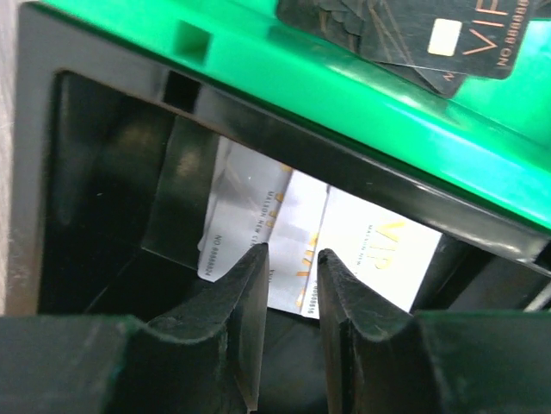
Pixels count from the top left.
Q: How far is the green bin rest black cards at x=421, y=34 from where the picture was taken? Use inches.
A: 4.9
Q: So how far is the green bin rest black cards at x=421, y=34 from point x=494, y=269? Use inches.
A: 3.8
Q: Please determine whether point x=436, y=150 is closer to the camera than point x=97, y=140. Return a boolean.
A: true
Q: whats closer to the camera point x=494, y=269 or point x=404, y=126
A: point x=404, y=126
